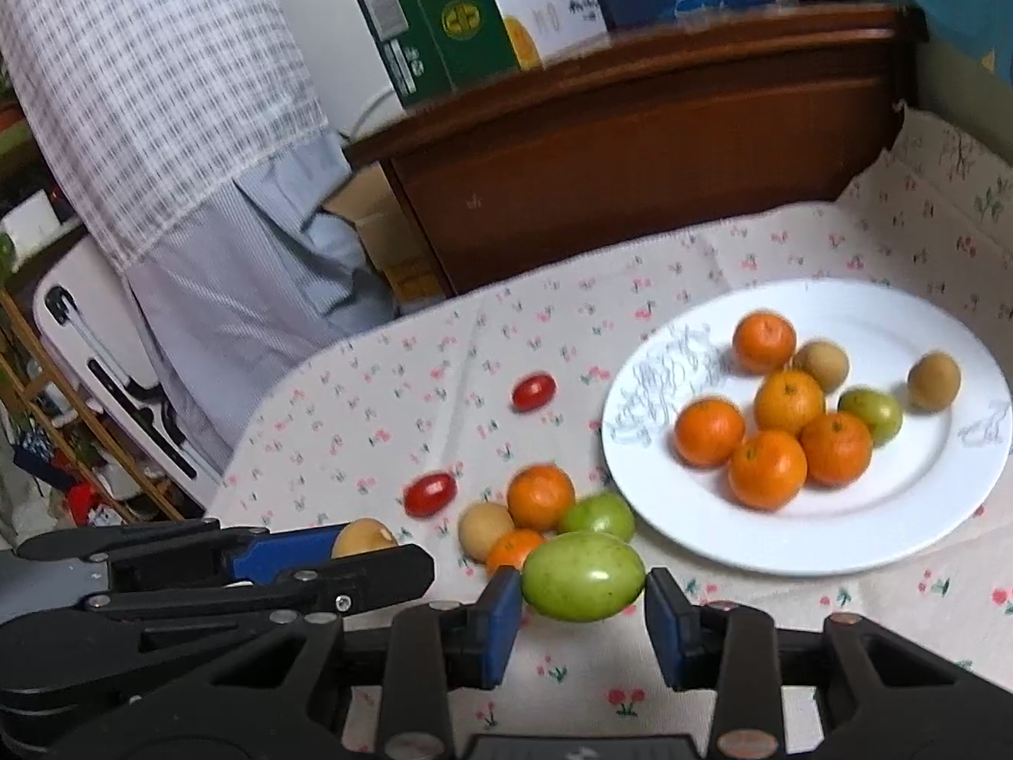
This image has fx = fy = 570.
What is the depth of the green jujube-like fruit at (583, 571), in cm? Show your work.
Physical size ≈ 2.3 cm
Endpoints: (579, 623), (587, 534)
Apparent size = sqrt((587 - 579)^2 + (623 - 534)^2) = 89 px
Distance = focal length * physical size / apparent size = 570 * 2.3 / 89 = 14.7 cm
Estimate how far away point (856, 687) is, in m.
0.07
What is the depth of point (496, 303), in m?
0.45
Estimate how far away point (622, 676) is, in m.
0.20
